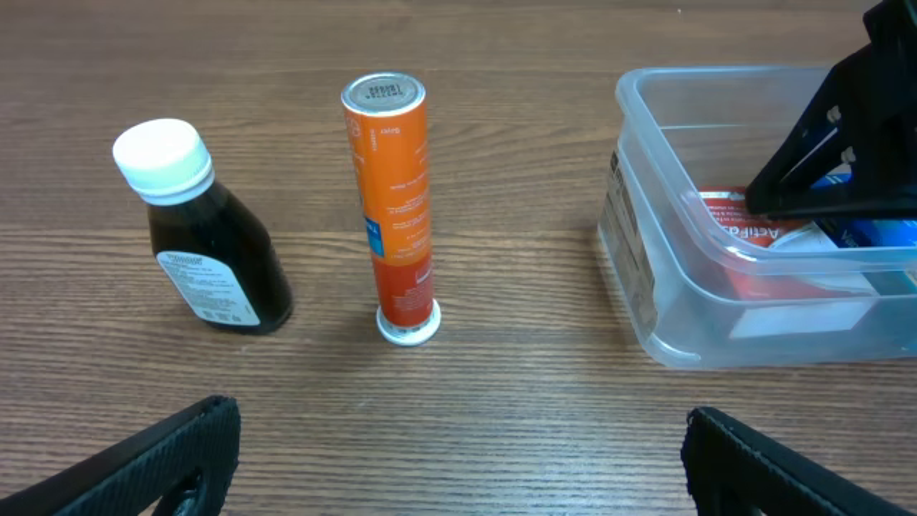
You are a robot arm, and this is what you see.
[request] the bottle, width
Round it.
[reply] approx. 4 centimeters
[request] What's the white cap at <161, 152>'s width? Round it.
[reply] approx. 3 centimeters
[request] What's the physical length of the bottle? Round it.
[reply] approx. 11 centimeters
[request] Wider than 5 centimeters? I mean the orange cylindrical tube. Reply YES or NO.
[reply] NO
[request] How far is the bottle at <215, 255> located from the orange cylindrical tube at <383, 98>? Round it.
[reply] approx. 11 centimeters
